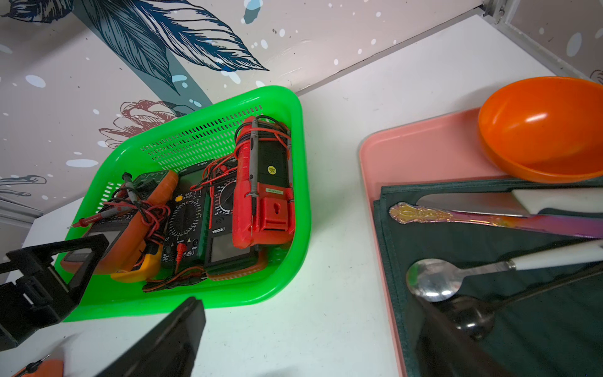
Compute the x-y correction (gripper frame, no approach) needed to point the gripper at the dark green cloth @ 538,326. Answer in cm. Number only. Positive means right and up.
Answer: [20.3, -9.6]
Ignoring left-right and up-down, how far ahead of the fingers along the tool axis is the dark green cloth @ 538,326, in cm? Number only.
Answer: 5.2
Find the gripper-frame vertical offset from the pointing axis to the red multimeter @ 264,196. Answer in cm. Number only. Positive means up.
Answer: -3.9
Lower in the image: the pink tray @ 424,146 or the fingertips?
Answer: the fingertips
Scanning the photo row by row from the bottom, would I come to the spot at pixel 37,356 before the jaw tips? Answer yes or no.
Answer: yes
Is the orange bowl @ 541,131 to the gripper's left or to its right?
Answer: right
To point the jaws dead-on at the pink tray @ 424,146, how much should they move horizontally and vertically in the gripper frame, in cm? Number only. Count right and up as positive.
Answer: [16.6, 0.3]
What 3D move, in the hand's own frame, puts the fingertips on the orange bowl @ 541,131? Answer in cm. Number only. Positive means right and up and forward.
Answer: [25.5, 3.6, 16.7]
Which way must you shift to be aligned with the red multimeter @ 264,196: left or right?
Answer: left
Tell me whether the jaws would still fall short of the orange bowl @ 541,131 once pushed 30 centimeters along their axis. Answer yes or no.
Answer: no
